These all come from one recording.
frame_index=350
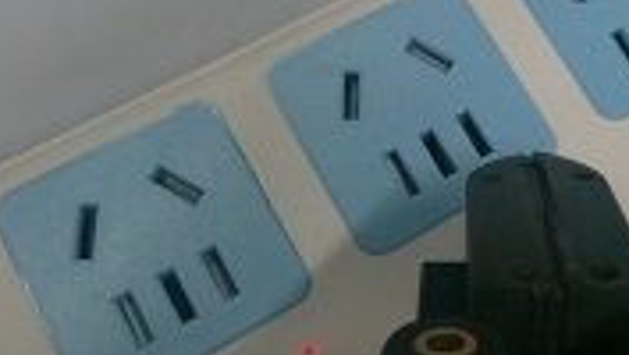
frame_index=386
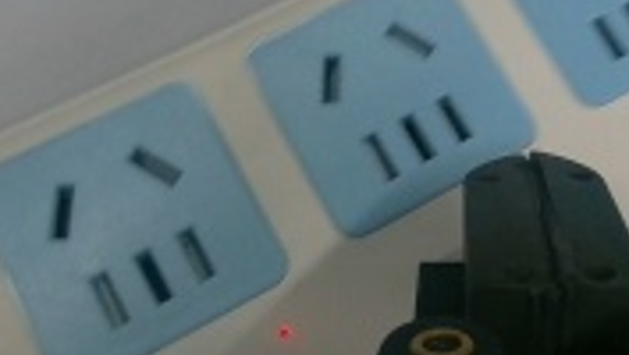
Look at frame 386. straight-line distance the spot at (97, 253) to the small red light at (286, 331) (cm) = 2.8
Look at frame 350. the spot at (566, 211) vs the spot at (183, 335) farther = spot at (183, 335)
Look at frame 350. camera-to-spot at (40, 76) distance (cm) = 15.7
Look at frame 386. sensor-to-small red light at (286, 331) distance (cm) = 10.9
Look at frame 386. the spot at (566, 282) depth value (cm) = 7.4
